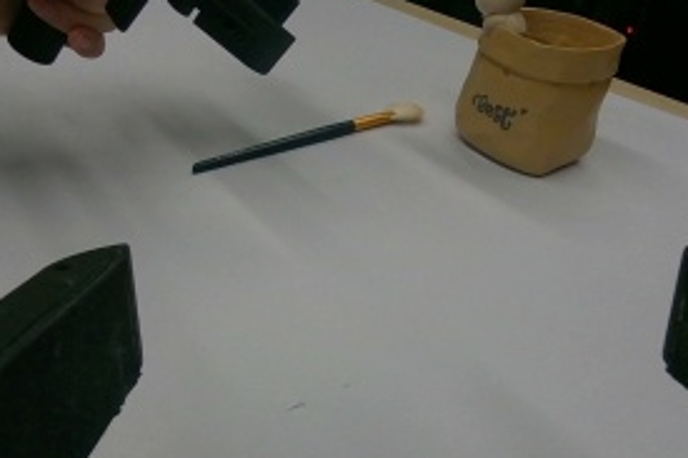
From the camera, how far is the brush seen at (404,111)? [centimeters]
Close to 37 cm.

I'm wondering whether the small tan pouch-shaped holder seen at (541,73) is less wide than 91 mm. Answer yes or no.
Yes

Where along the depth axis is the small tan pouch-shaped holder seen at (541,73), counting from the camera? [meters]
The small tan pouch-shaped holder seen at (541,73) sits about 0.29 m away.

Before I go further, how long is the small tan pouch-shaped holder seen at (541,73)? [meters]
It measures roughly 0.10 m.

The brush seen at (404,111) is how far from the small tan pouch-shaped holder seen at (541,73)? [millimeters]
104 mm or so.

